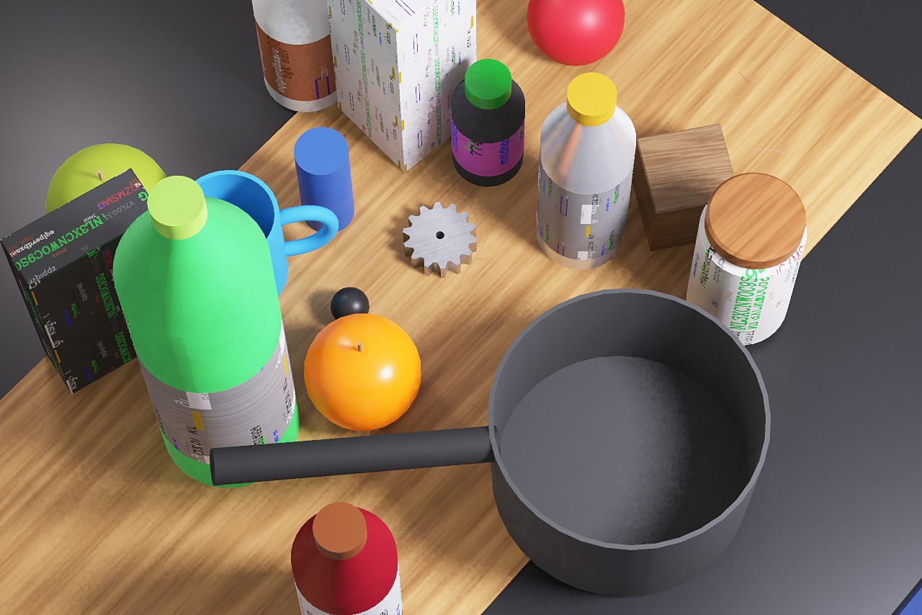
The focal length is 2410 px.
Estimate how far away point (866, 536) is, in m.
1.516
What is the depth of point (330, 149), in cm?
153.9
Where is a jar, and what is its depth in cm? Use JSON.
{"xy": [748, 254], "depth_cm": 145.6}
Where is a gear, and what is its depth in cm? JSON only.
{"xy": [440, 240], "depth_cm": 158.8}
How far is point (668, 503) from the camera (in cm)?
152.0
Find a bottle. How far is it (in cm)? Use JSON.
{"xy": [488, 124], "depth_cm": 155.2}
